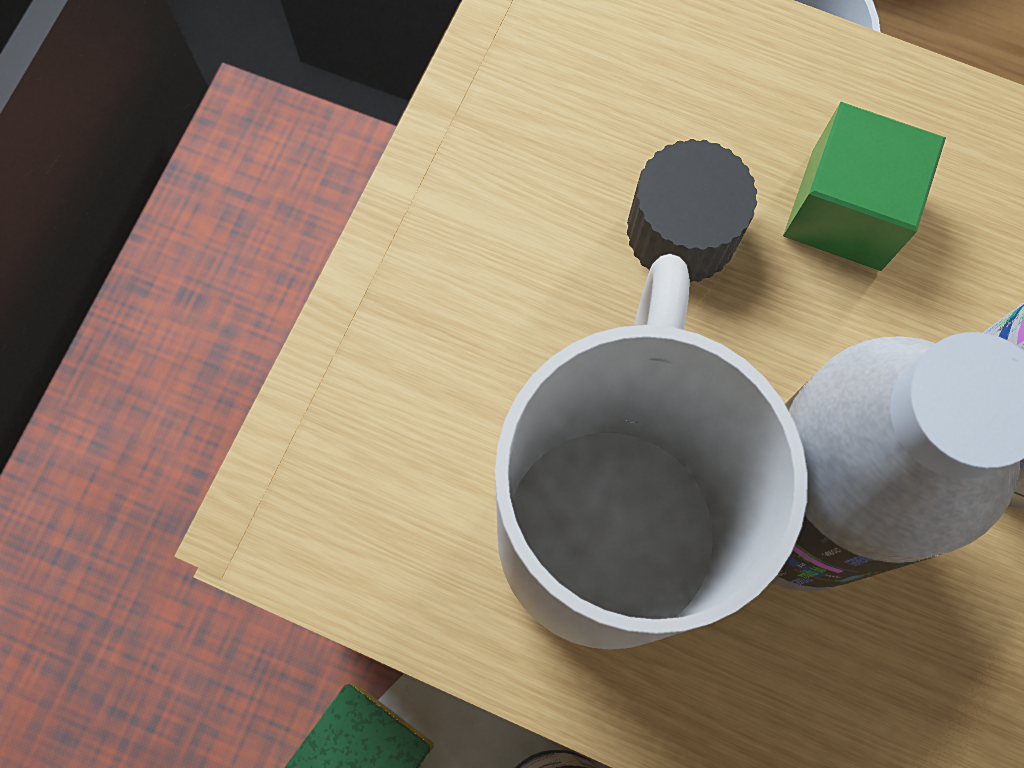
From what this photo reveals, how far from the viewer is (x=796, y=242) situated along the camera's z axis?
395mm

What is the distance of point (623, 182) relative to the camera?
0.40m

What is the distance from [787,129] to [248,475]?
236 millimetres

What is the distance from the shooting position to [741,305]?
0.39 meters

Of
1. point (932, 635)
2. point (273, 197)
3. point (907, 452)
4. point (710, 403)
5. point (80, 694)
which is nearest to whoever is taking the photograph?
point (907, 452)

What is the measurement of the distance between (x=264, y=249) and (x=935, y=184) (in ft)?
1.67

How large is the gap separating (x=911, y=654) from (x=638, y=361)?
151 millimetres

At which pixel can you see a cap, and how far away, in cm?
(692,207), 36.4 cm

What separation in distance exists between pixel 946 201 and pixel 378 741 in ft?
1.48

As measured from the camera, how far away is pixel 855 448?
255 mm

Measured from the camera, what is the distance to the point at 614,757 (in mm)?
346

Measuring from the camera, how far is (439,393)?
0.38 metres

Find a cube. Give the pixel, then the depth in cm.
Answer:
(864, 187), 36.0 cm

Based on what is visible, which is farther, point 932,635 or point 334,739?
point 334,739

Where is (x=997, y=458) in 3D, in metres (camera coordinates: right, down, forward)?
(0.102, 0.016, 0.227)

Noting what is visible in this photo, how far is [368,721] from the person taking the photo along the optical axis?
654 millimetres

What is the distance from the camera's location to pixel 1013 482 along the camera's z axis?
265 millimetres

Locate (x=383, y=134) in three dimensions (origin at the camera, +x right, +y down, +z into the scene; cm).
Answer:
(-9.6, -18.7, 80.8)

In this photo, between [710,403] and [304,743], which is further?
[304,743]
